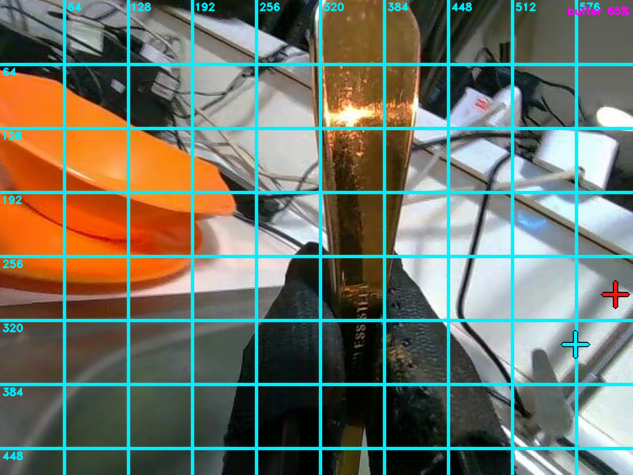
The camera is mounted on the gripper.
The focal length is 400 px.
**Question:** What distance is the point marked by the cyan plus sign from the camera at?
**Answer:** I'd say 42.9 cm.

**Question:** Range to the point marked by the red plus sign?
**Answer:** The point marked by the red plus sign sits about 41.6 cm away.

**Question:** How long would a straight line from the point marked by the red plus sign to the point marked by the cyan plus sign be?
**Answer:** That's roughly 6.8 cm.

